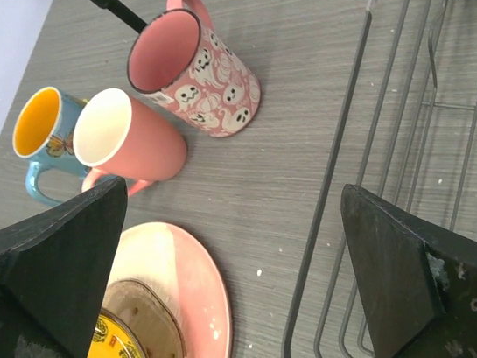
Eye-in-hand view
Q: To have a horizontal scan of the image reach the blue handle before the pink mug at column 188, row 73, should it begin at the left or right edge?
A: Left
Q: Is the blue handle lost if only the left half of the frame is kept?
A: No
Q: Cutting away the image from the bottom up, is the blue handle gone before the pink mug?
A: Yes
